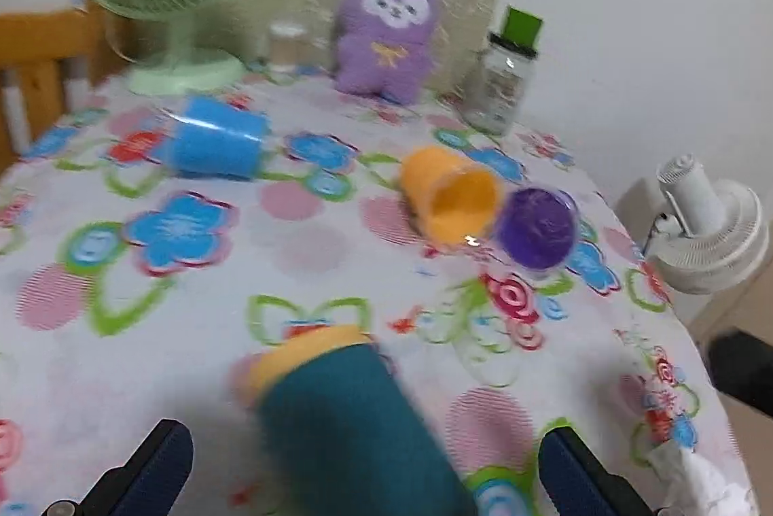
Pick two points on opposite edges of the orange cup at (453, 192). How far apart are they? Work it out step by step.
Real span ~ 9.1 cm
Edge pixels: (432, 145), (476, 242)
Span in pixels = sqrt((476 - 432)**2 + (242 - 145)**2) = 107 px
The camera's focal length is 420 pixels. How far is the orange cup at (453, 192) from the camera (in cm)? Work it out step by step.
Depth = focal length * real span / span in pixels = 420 * 9.1 / 107 = 35.7 cm
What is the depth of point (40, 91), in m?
0.498
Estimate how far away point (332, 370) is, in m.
0.166
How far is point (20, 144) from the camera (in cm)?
58.0
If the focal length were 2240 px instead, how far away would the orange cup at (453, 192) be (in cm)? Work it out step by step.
Depth = focal length * real span / span in pixels = 2240 * 9.1 / 107 = 190.5 cm
